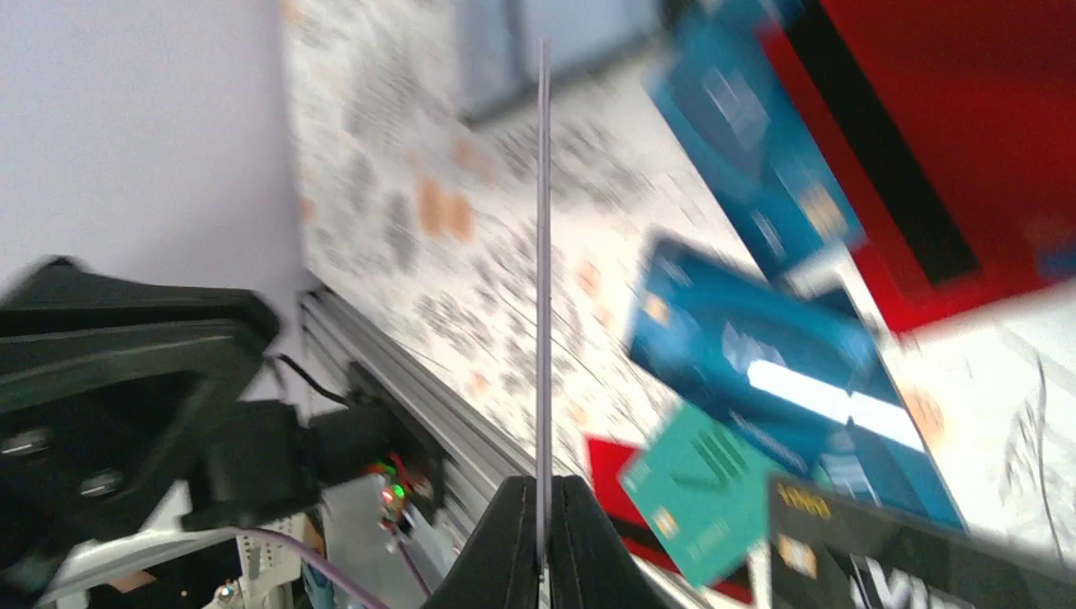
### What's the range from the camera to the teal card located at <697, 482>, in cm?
~20.7 centimetres

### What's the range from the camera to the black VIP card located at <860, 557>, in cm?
~15.9 centimetres

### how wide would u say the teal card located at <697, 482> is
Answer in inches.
~2.0 inches

